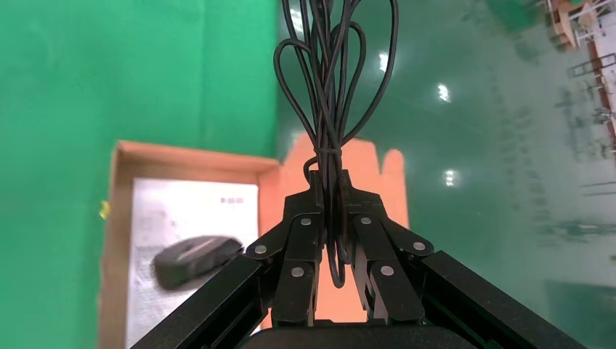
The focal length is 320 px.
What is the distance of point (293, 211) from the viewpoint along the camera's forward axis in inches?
4.94

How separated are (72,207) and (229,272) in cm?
30.1

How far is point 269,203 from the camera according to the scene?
427 millimetres

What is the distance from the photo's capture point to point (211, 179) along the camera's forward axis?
40.3 centimetres

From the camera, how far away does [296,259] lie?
96mm

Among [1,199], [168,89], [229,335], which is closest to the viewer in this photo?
[229,335]

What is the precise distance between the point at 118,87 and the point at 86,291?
0.218 meters

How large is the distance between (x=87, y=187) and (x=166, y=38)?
0.687 ft

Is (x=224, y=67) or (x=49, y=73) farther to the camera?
(x=224, y=67)

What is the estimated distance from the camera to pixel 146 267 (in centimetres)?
33.8

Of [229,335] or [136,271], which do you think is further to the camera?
[136,271]

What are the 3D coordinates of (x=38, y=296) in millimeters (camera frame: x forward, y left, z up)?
(281, 243, -106)

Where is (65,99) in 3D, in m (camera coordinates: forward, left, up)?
(0.321, 0.251, 0.080)

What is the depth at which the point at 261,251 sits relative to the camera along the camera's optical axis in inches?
3.99

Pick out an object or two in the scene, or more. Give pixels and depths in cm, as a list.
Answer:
- mouse (195, 260): 37.0 cm

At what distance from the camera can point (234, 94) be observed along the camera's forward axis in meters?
0.448

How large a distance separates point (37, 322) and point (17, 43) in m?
0.263

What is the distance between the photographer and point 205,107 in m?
0.416
